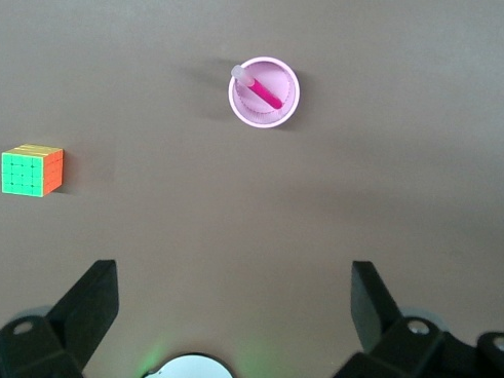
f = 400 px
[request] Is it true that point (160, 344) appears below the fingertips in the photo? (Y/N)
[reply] Y
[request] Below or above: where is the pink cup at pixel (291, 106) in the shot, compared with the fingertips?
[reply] above
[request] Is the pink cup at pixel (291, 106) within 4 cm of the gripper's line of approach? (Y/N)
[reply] N
